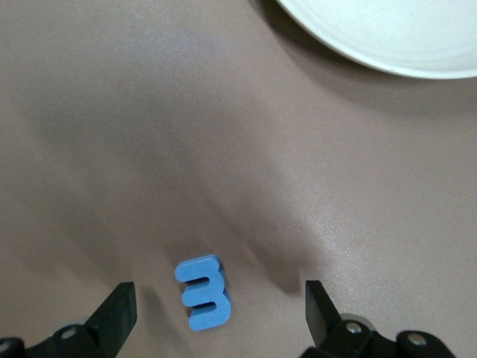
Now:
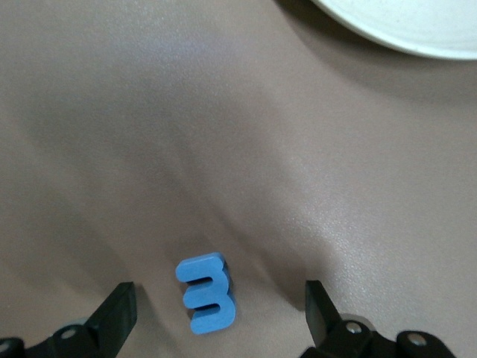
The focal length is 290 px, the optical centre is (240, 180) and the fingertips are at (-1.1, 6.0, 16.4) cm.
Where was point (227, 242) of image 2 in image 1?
[223, 245]
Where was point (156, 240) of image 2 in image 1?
[156, 242]
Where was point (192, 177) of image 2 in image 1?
[190, 185]
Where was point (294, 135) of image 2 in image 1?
[285, 145]
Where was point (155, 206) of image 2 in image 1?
[156, 211]
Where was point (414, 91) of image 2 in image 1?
[395, 105]
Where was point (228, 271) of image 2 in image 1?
[224, 272]
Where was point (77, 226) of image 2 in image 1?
[82, 224]
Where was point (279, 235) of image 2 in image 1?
[270, 238]
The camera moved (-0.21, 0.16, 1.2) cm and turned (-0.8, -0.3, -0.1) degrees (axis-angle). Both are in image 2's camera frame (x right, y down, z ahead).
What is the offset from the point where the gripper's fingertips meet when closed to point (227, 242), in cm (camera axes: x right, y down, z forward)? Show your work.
Match in image 1: (223, 245)
Lens distortion: small
With the camera's turn undone = (223, 245) rotated by (0.8, 0.3, 0.1) degrees = (224, 241)
Disparity in x = 224 - 227 = -3 px, too small to triangulate
Depth ≈ 14.7 cm
Right of the camera = (x - centre x) * depth / focal length = (227 - 240) * 14.7 / 290 = -0.7 cm
Down from the camera = (y - centre y) * depth / focal length = (242 - 180) * 14.7 / 290 = 3.1 cm
Offset = (right, down, depth) - fingertips = (-0.7, 3.1, 14.7) - (-1.1, 6.0, 16.4) = (0.4, -2.9, -1.7) cm
Would the fingertips close on that exact spot? no
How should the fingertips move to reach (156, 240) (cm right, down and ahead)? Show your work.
Match in image 1: (156, 242)
Lens distortion: small
With the camera's turn undone = (156, 242) rotated by (0.8, 0.3, 0.1) degrees = (158, 238)
Disparity in x = 158 - 156 = 2 px, too small to triangulate
Depth ≈ 14.8 cm
Right of the camera = (x - centre x) * depth / focal length = (156 - 240) * 14.8 / 290 = -4.3 cm
Down from the camera = (y - centre y) * depth / focal length = (240 - 180) * 14.8 / 290 = 3.1 cm
Offset = (right, down, depth) - fingertips = (-4.3, 3.1, 14.8) - (-1.1, 6.0, 16.4) = (-3.2, -2.9, -1.6) cm
Would the fingertips close on that exact spot? no
